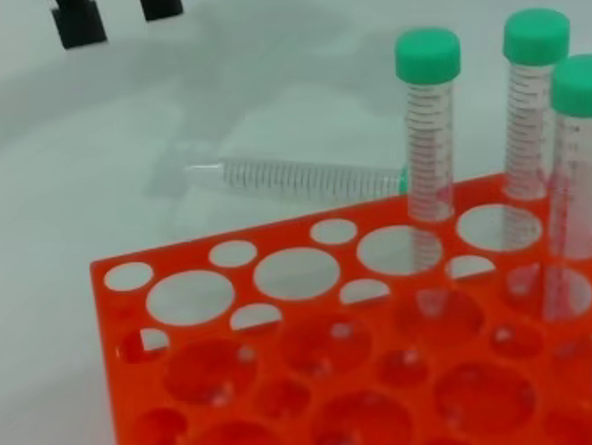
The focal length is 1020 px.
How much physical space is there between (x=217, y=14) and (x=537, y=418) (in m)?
0.434

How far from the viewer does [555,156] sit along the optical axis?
33.0 centimetres

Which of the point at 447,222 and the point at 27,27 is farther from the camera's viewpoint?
the point at 27,27

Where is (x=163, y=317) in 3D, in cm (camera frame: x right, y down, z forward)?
(-5.5, 4.0, 42.8)

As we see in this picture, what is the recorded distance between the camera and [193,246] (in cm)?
37.4

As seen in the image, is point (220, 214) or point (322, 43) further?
point (322, 43)

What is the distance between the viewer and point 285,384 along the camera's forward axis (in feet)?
1.060

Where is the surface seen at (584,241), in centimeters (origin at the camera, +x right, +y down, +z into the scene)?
(9.5, 0.6, 33.9)

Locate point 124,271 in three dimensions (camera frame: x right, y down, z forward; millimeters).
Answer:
(-64, 18, 384)

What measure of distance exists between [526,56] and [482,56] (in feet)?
0.863

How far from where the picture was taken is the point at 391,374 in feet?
1.068

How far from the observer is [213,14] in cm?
66.6

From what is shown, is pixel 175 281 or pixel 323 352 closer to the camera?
pixel 323 352

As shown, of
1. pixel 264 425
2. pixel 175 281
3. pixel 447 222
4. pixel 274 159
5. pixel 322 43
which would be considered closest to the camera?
pixel 264 425

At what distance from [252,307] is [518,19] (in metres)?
0.135

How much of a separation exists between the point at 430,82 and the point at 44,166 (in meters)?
0.262

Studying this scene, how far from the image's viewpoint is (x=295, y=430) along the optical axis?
303 mm

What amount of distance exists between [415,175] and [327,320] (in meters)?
0.061

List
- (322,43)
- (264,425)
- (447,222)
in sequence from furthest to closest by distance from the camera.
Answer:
1. (322,43)
2. (447,222)
3. (264,425)

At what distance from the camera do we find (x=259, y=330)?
0.345m

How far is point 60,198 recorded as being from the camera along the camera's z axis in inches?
20.07

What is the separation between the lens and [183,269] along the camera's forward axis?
1.208 ft
